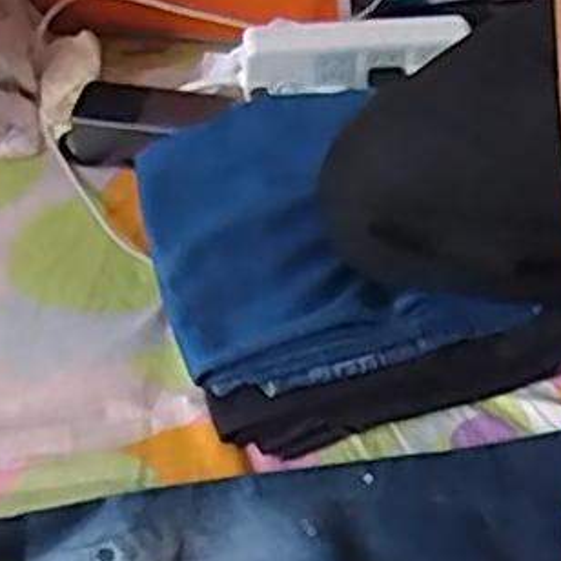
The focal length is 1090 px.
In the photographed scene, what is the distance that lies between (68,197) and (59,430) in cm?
22.0

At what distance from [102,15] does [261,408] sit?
419 millimetres

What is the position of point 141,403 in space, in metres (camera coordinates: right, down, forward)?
(-0.090, 0.080, 0.734)

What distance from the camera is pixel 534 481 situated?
2.187 feet

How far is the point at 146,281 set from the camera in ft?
2.65

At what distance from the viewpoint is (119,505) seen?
2.166ft

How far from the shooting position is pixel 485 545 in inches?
25.30

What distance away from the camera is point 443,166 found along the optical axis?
2.182ft

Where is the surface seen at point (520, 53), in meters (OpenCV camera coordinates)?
(0.150, -0.143, 0.667)

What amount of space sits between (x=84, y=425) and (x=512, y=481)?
0.28 meters

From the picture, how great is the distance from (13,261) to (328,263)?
0.24 meters

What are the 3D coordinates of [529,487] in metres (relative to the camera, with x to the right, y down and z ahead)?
(0.154, 0.128, 0.665)

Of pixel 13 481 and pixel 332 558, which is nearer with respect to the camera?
pixel 332 558

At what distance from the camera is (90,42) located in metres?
0.93

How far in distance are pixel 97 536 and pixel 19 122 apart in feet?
1.28

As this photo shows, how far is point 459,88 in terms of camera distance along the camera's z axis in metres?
0.68

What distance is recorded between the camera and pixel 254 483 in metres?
0.68

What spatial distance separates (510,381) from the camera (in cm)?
71.7

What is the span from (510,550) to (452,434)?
0.299 feet
